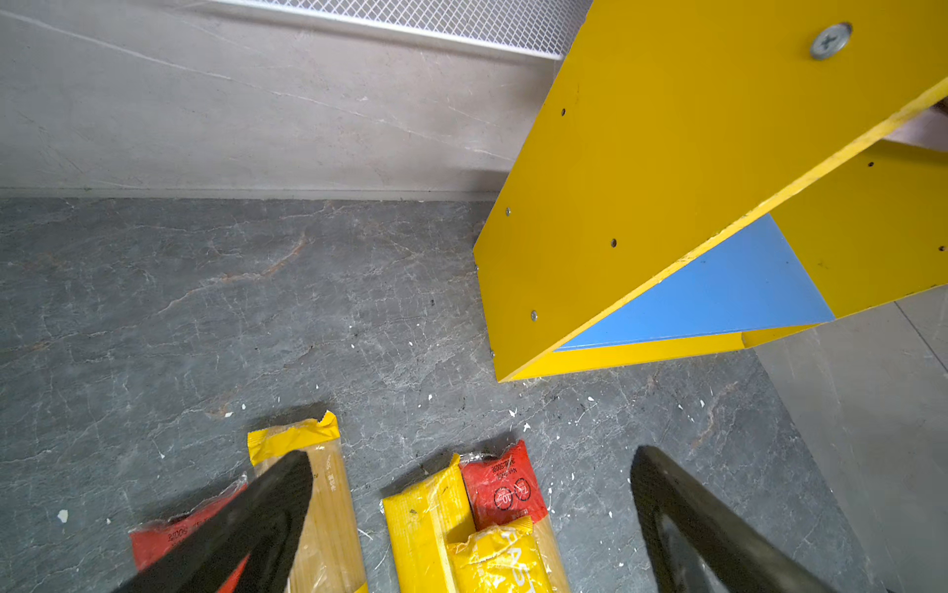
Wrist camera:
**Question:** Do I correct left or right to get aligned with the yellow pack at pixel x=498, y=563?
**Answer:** right

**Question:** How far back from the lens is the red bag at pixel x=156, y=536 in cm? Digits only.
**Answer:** 28.1

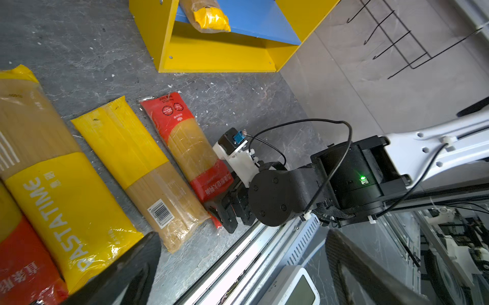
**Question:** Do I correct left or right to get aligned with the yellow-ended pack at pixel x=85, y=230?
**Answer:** left

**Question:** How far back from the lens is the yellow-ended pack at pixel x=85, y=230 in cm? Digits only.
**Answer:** 22.7

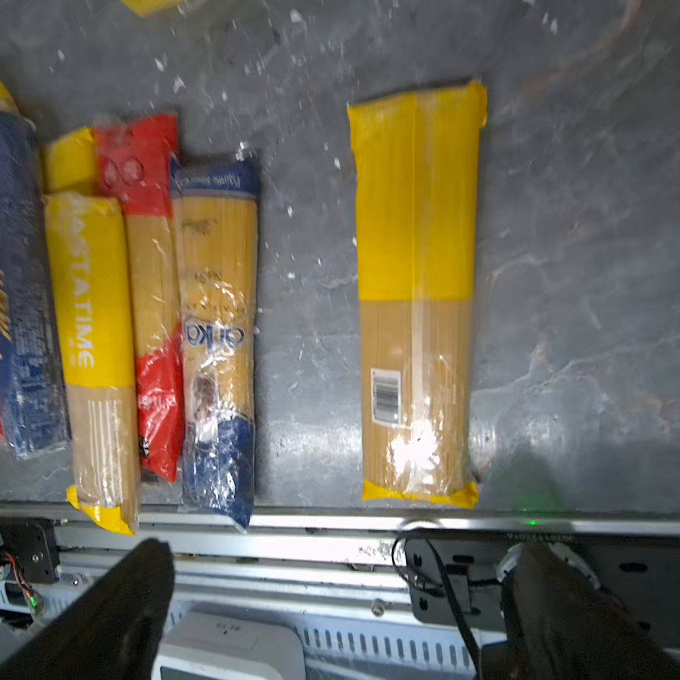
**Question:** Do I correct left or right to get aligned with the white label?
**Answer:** right

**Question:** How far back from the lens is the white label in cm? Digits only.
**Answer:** 27.0

